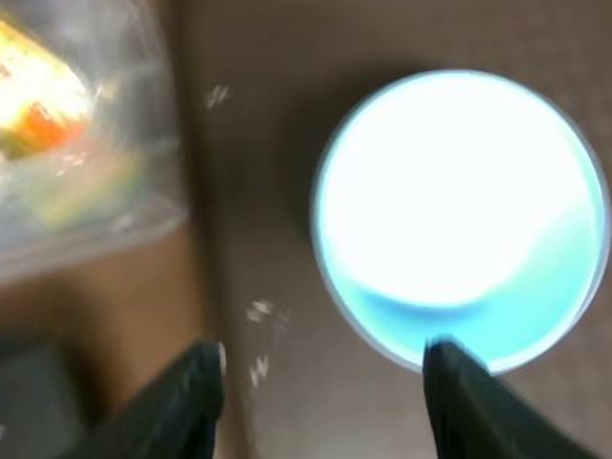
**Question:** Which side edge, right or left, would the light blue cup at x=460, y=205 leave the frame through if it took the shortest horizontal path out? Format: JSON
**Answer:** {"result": "right"}

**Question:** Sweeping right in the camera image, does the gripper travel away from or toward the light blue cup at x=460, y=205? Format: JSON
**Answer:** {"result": "toward"}

